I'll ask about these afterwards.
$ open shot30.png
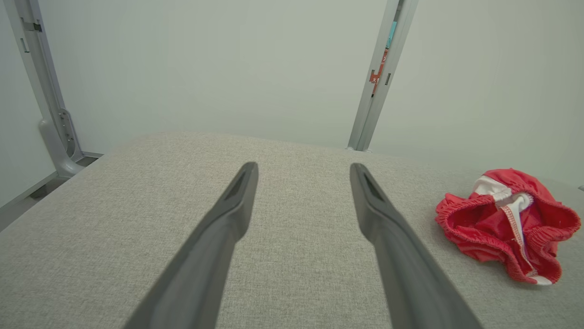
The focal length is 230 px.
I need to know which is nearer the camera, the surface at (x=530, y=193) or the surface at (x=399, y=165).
The surface at (x=530, y=193).
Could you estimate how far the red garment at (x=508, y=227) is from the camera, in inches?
9.4 inches.
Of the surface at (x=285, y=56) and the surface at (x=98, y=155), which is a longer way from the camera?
The surface at (x=98, y=155).
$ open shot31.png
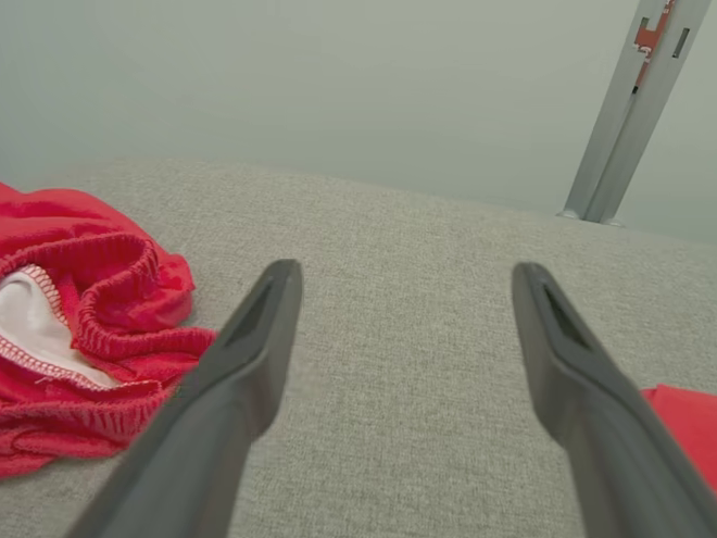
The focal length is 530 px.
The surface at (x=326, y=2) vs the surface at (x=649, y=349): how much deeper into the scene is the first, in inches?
13.5 inches.
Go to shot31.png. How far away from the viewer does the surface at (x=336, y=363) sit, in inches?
10.0 inches.
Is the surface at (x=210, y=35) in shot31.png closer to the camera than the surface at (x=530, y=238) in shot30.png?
No.
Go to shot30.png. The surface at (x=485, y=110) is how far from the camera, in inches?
28.5 inches.
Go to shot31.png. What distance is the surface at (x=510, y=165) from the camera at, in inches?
27.8 inches.
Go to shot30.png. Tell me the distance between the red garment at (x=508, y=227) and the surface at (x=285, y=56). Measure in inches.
24.5 inches.
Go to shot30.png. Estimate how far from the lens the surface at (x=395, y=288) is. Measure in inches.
2.5 inches.
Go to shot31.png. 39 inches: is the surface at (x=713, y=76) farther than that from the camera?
No.
